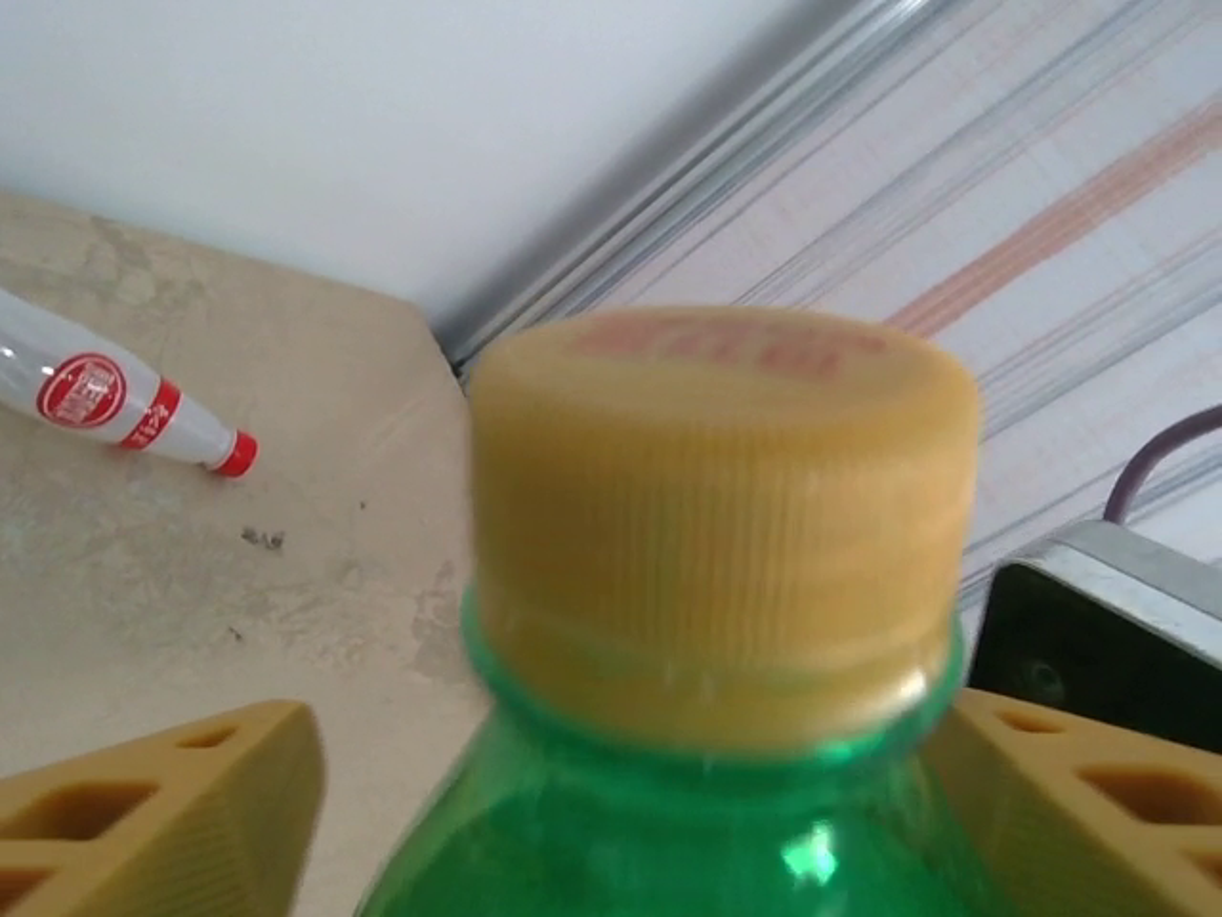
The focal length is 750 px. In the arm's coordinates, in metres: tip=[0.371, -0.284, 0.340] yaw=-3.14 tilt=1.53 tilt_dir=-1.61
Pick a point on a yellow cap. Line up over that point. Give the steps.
Yellow cap: at (716, 518)
Spot straight below the gripper: below the image
Offset right in the image ≈ -0.027 m
Offset up in the image ≈ -0.018 m, ignoring height (the point only appears above the landing spot because of the viewpoint)
Image right, in the arm's axes = (cos(yaw), sin(yaw)) = (cos(-3.14), sin(-3.14)) = (-1.000, -0.002)
Image up, in the arm's axes = (-sin(yaw), cos(yaw)) = (0.002, -1.000)
Move = offset right · image right + offset up · image up = -0.027 · (-1.000, -0.002) + (-0.018) · (0.002, -1.000) = (0.027, 0.018) m
Target = tip + move = (0.371, -0.284) + (0.027, 0.018) = (0.398, -0.266) m
Length of the move = √(0.027² + 0.018²) = 0.032 m
Lined up before moving (within 0.02 m)? 0.032 ≥ 0.02, so no
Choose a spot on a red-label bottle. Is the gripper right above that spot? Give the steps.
Red-label bottle: at (86, 392)
Spot straight below the gripper: below the image
Offset right in the image ≈ -0.120 m
Offset up in the image ≈ 0.288 m
Image right, in the arm's axes = (cos(yaw), sin(yaw)) = (cos(-3.14), sin(-3.14)) = (-1.000, -0.002)
Image up, in the arm's axes = (-sin(yaw), cos(yaw)) = (0.002, -1.000)
Move = offset right · image right + offset up · image up = -0.120 · (-1.000, -0.002) + 0.288 · (0.002, -1.000) = (0.121, -0.288) m
Target = tip + move = (0.371, -0.284) + (0.121, -0.288) = (0.492, -0.572) m
Length of the move = √(0.121² + (-0.288)²) = 0.312 m
Lined up (within 0.02 m)? 0.312 ≥ 0.02, so no
